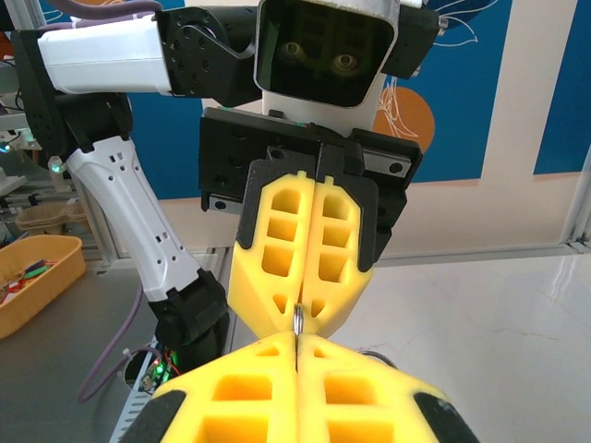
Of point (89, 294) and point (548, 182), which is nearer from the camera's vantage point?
point (89, 294)

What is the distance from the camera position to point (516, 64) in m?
0.63

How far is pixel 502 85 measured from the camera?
2.127 feet

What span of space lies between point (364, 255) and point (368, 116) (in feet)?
0.27

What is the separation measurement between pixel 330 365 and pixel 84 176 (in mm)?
400

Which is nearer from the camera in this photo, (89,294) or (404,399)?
(404,399)

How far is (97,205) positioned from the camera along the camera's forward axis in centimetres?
73.4

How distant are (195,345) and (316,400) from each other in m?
0.44

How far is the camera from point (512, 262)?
2.278 ft

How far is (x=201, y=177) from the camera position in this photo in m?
0.17

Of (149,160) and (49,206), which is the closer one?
(149,160)

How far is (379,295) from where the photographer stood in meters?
0.63

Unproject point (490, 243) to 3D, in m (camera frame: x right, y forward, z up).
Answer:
(0.444, 0.813, -0.049)

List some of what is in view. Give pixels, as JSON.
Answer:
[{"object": "yellow bin", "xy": [32, 278]}]

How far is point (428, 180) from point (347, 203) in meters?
0.65

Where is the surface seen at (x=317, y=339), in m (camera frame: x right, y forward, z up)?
(0.006, 0.086, -0.028)

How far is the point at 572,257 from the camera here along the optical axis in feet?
2.27

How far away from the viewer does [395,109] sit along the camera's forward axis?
0.66 m
